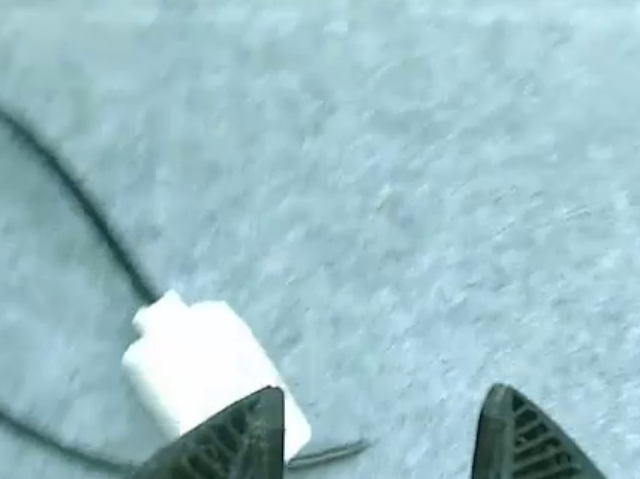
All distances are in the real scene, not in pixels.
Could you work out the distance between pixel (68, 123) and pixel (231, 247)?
5.9 cm

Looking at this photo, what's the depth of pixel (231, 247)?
21.6 cm

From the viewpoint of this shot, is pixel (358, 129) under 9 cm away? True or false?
false

